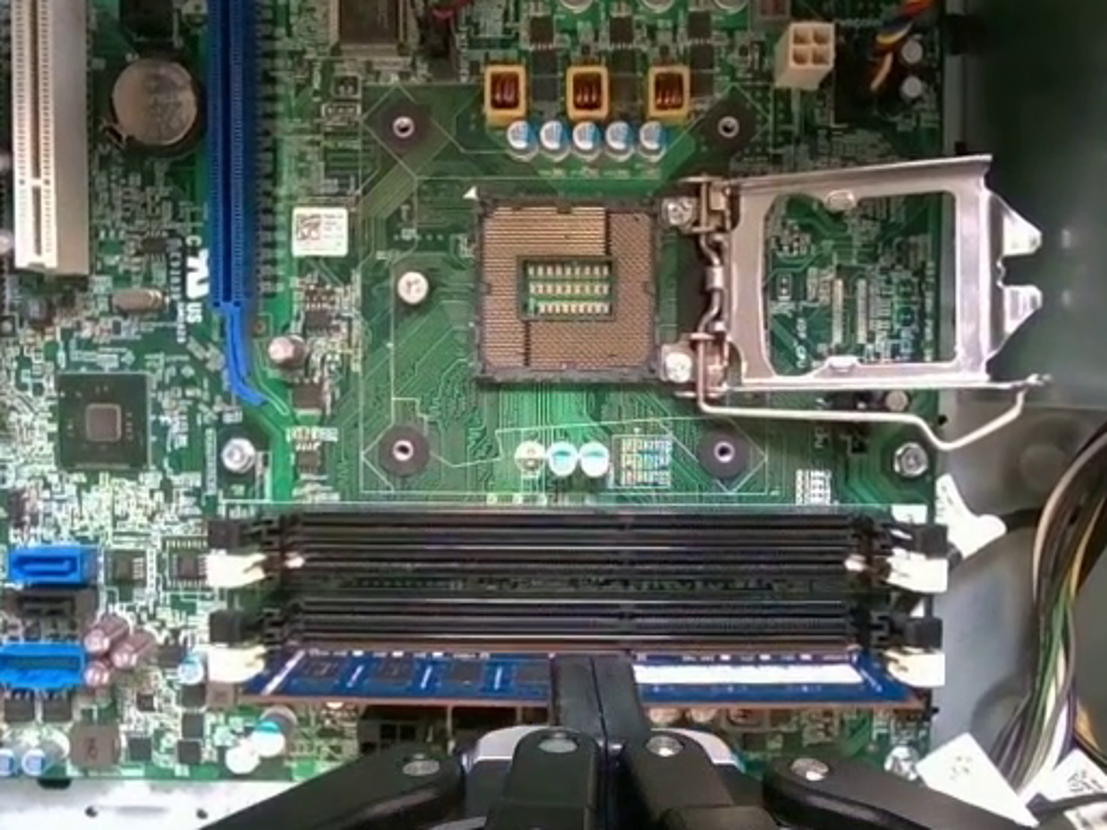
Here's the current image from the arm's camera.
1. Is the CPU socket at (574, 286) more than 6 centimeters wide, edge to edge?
No
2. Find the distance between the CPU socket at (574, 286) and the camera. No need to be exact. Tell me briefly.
Roughly 20 centimeters from the viewpoint.
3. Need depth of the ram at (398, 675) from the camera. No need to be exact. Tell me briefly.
It's about 18 centimeters away.
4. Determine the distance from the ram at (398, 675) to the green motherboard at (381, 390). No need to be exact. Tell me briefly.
Approximately 6 centimeters.
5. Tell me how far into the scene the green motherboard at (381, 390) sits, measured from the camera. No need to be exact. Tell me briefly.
Approximately 20 centimeters.
